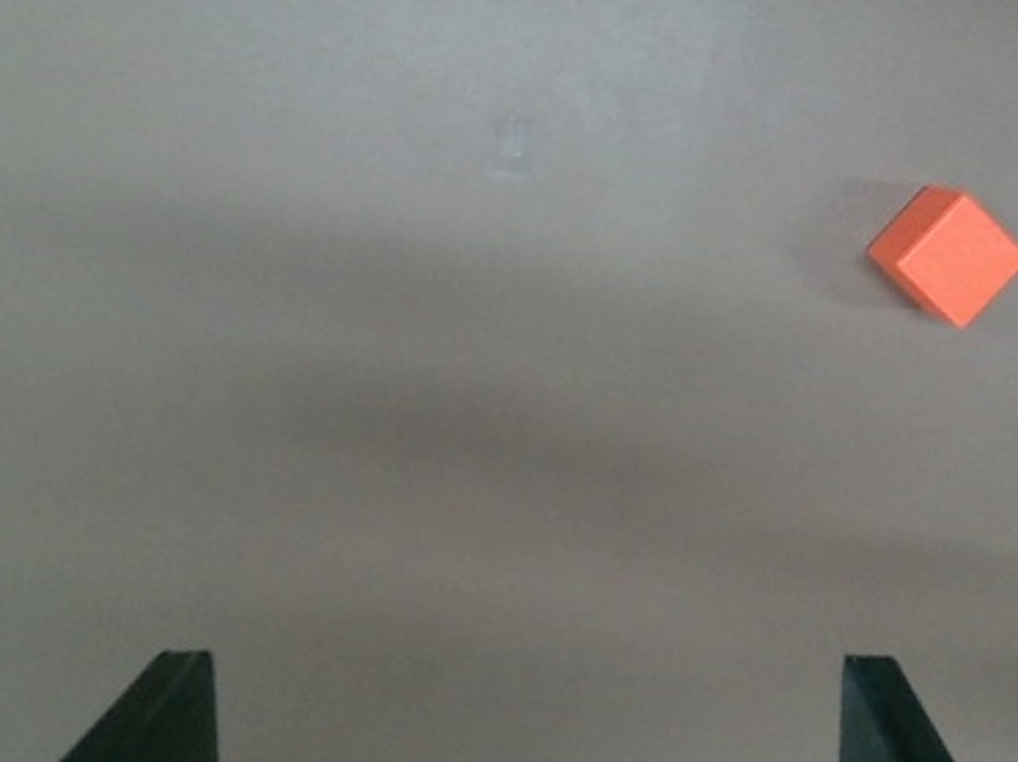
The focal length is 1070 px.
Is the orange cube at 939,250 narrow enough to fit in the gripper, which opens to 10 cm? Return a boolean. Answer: true
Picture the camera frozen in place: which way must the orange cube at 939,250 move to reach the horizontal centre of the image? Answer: left
